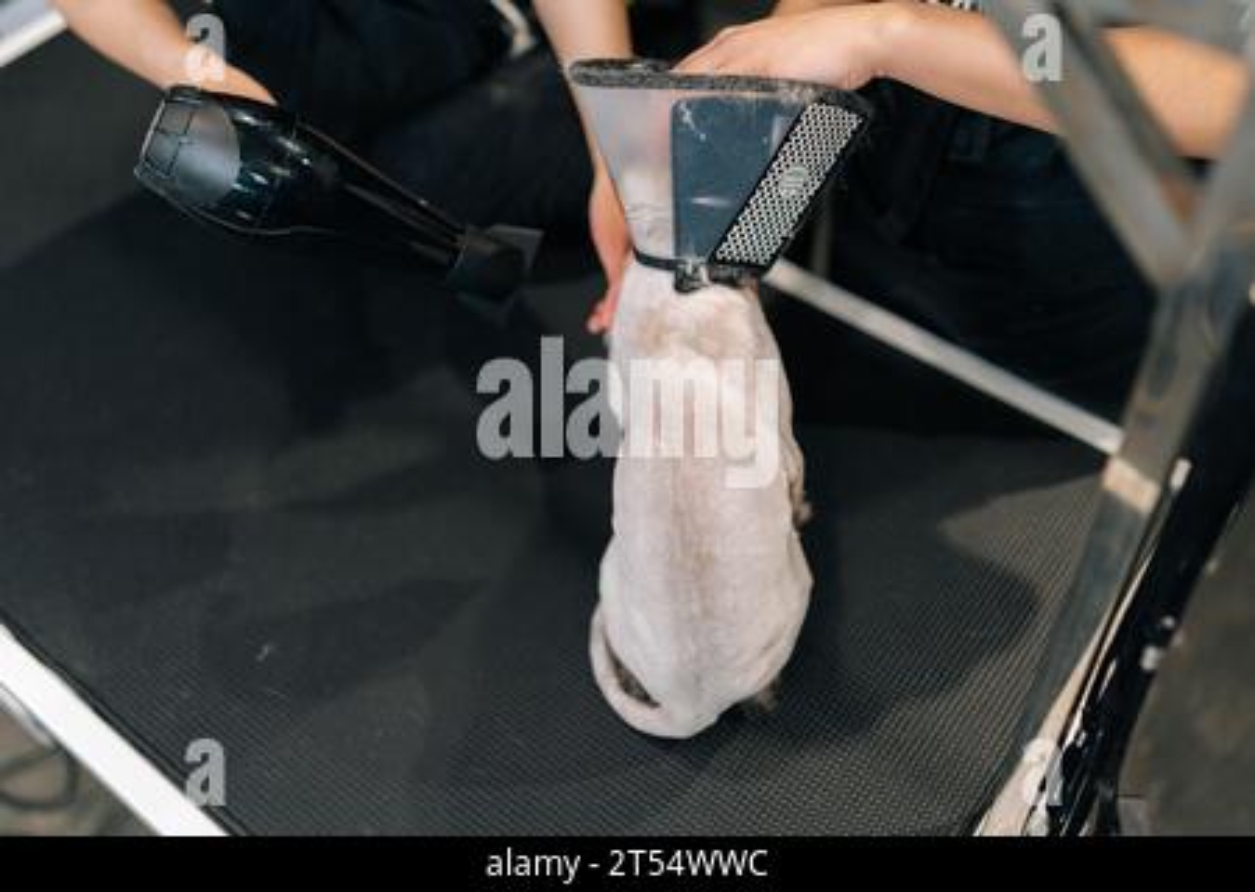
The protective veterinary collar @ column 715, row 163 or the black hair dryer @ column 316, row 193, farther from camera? black hair dryer
